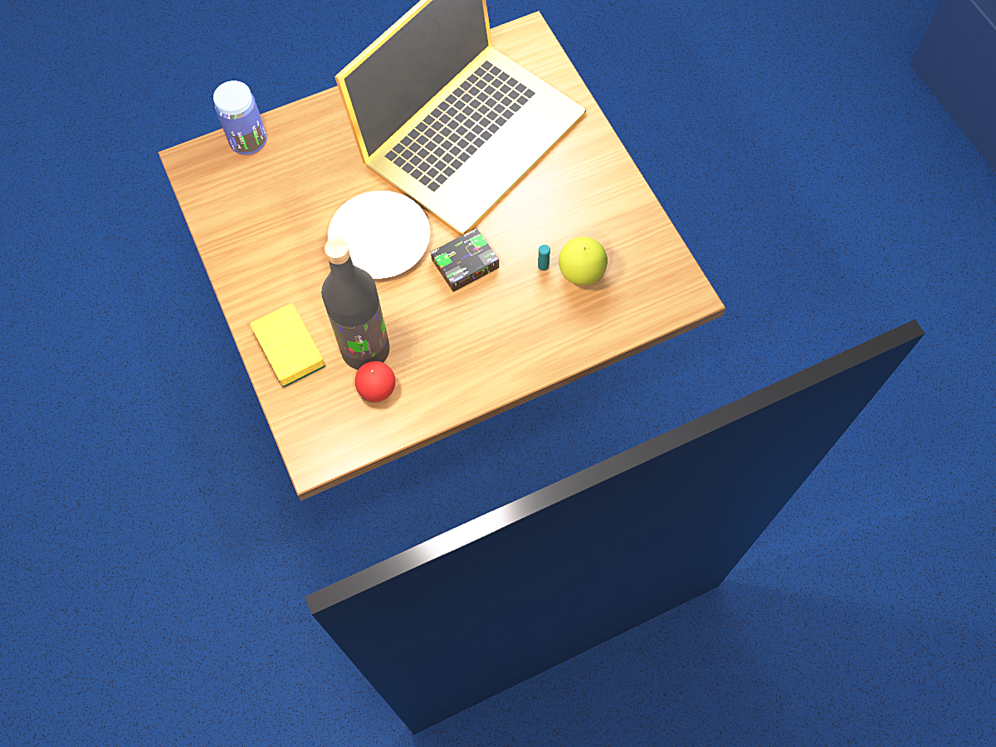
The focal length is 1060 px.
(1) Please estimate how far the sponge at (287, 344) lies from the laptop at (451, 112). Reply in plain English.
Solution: The sponge at (287, 344) and the laptop at (451, 112) are 0.51 meters apart.
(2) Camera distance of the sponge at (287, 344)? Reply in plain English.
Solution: Measured from the camera, the sponge at (287, 344) is 1.60 meters away.
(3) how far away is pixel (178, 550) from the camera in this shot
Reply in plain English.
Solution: Seen from the camera, pixel (178, 550) lies at a depth of 2.39 meters.
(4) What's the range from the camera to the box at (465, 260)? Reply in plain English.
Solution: The camera sees the box at (465, 260) at a depth of 1.66 meters.
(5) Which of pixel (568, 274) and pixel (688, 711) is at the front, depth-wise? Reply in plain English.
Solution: Out of pixel (568, 274) and pixel (688, 711), closest to the camera is pixel (568, 274).
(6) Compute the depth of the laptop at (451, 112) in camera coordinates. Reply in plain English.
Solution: In this image, the depth of the laptop at (451, 112) is roughly 1.80 meters.
